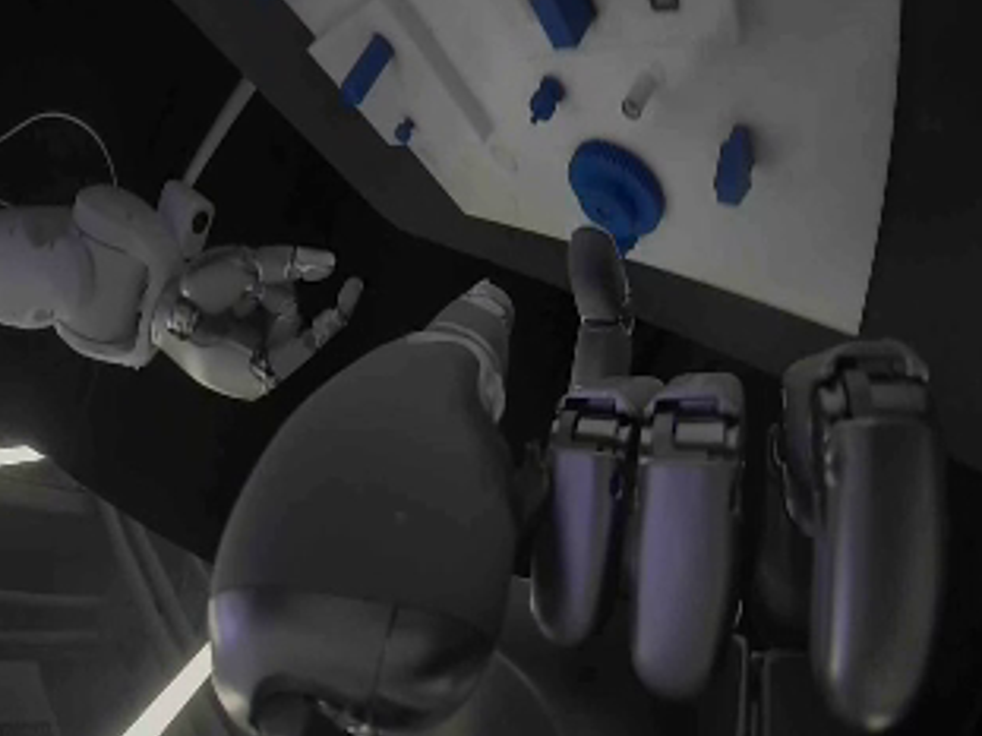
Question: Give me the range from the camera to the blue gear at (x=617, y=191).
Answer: 23.7cm

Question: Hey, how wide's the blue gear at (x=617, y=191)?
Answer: 6.0cm

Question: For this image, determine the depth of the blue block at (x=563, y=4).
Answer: 14.1cm

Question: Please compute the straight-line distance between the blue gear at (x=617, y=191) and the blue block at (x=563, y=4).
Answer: 10.9cm

